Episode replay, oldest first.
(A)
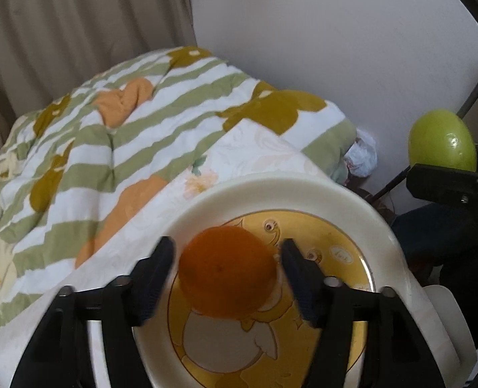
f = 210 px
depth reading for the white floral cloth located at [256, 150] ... 7.8 inches
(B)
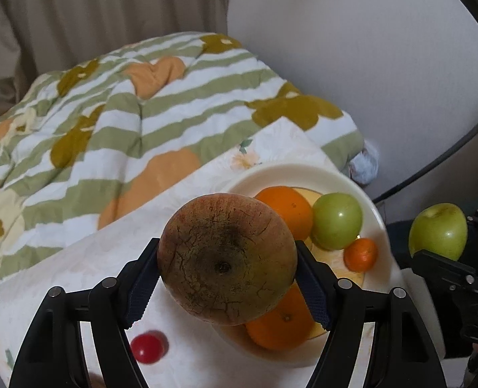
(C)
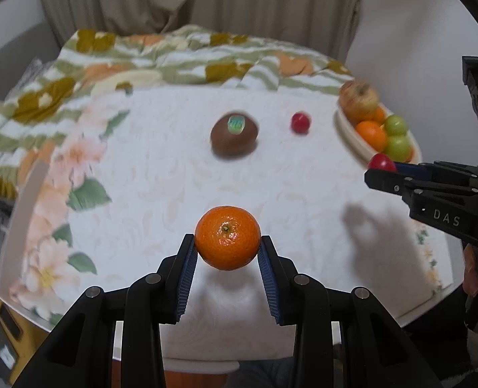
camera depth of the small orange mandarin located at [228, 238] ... 3.9 inches
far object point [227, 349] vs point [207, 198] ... point [207, 198]
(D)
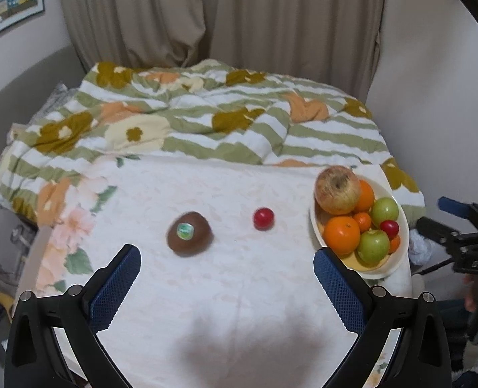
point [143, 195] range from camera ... 13.1 inches
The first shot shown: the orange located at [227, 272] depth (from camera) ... 3.7 inches
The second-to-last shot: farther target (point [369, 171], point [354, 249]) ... point [354, 249]
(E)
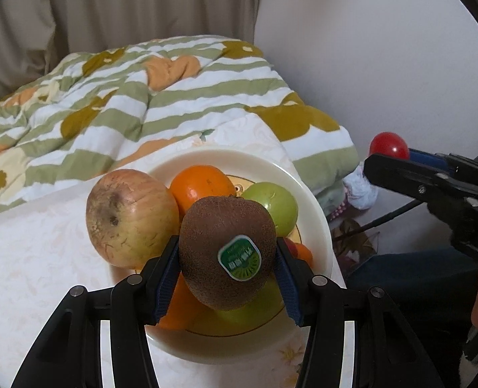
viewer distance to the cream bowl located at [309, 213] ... 7.5 inches
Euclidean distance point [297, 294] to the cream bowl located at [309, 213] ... 5.0 inches
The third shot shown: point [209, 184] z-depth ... 9.0 inches
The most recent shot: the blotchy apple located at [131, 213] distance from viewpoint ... 4.3 inches
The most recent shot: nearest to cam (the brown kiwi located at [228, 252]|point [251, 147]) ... the brown kiwi located at [228, 252]
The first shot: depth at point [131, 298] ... 2.5 inches
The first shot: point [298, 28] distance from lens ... 18.9 inches
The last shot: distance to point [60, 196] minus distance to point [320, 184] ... -8.9 inches
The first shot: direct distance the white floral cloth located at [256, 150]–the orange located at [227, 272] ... 5.3 inches
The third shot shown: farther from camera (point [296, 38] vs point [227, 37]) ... point [296, 38]
